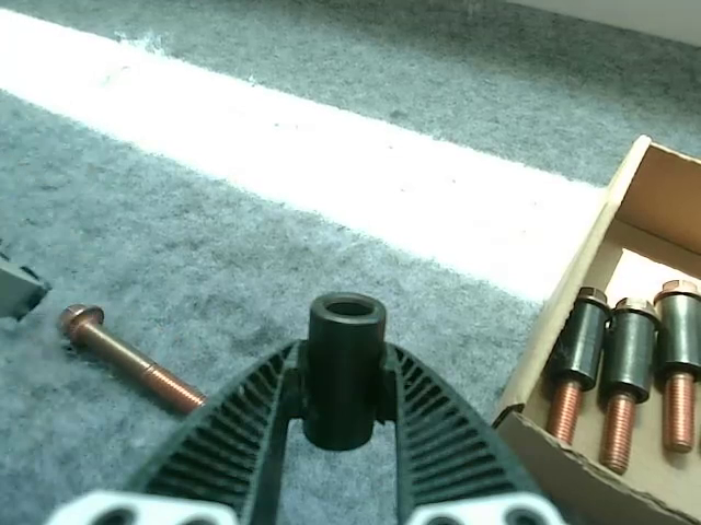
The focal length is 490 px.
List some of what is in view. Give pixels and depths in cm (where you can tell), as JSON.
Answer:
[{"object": "box wall", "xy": [582, 286]}, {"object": "bolt", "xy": [133, 354], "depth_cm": 20.2}, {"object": "black sleeve", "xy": [347, 329], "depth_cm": 11.9}]

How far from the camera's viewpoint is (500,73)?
0.341m

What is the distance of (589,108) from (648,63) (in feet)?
0.263

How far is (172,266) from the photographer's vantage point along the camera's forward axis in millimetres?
236

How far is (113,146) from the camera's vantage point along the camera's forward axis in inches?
11.13

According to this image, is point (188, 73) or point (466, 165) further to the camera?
point (188, 73)

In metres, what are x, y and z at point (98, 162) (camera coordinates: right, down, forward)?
(-0.147, -0.056, 0.274)

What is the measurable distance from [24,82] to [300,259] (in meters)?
0.230

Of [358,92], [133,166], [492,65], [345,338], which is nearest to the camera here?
[345,338]

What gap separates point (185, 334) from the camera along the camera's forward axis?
0.707 ft

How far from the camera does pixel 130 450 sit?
18.7 cm

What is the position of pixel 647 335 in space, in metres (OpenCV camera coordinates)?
(0.117, 0.030, 0.203)

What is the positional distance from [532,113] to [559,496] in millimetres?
230

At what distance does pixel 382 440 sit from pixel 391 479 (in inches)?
0.57

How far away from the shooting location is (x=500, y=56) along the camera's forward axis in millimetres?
353

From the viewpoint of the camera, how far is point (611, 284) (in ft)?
0.782

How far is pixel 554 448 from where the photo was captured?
14.8 centimetres

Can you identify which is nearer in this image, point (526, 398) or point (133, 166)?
point (526, 398)
